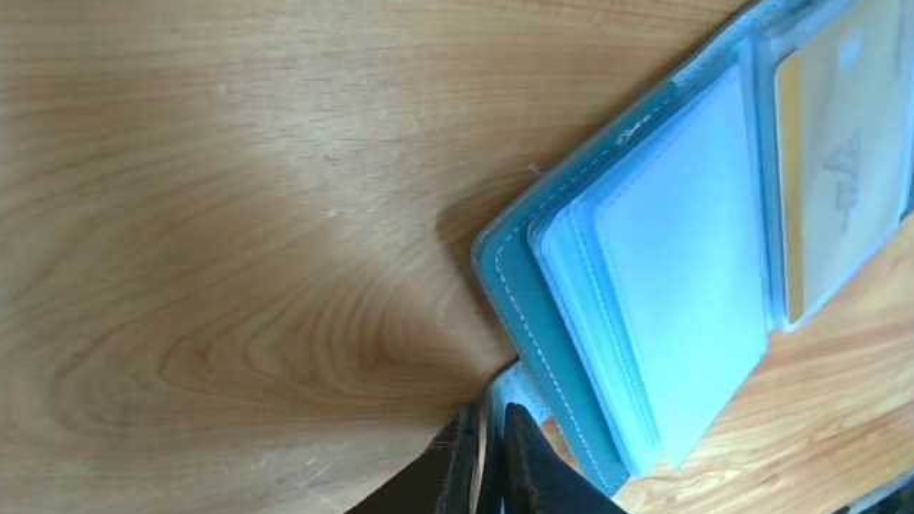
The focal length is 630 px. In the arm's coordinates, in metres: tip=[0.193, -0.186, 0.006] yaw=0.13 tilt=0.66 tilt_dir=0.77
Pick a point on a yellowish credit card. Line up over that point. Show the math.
Yellowish credit card: pixel (849, 75)
Where the gripper would land: (478, 405)
Error right in the image ≈ 0.097 m
Error up in the image ≈ 0.072 m
Image right, in the arm's axes = (cos(yaw), sin(yaw)) = (cos(0.13), sin(0.13)) = (0.992, 0.130)
Image up, in the arm's axes = (-sin(yaw), cos(yaw)) = (-0.130, 0.992)
Move = error right · image right + error up · image up = 0.097 · (0.992, 0.130) + 0.072 · (-0.130, 0.992) = (0.087, 0.084) m
Goal = tip + move = (0.193, -0.186) + (0.087, 0.084) = (0.280, -0.102) m
Distance to move = √(0.087² + 0.084²) = 0.121 m
Lined up before the move (within 0.02 m)? 0.121 ≥ 0.02, so no
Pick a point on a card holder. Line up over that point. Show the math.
Card holder: pixel (679, 244)
Where the gripper would land: (478, 405)
Error right in the image ≈ 0.044 m
Error up in the image ≈ 0.039 m
Image right, in the arm's axes = (cos(yaw), sin(yaw)) = (cos(0.13), sin(0.13)) = (0.992, 0.130)
Image up, in the arm's axes = (-sin(yaw), cos(yaw)) = (-0.130, 0.992)
Move = error right · image right + error up · image up = 0.044 · (0.992, 0.130) + 0.039 · (-0.130, 0.992) = (0.039, 0.044) m
Goal = tip + move = (0.193, -0.186) + (0.039, 0.044) = (0.232, -0.142) m
Distance to move = √(0.039² + 0.044²) = 0.059 m
Lined up before the move (within 0.02 m)? 0.059 ≥ 0.02, so no
